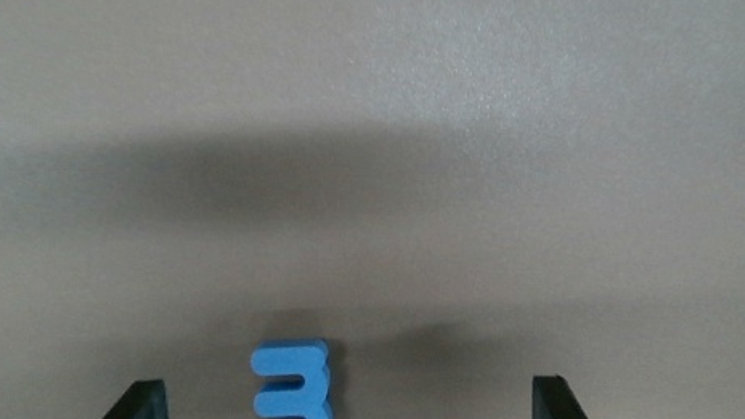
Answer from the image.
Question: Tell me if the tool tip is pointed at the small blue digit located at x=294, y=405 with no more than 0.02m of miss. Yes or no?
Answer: no

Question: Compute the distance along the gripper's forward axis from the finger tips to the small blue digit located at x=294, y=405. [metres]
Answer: 0.033m

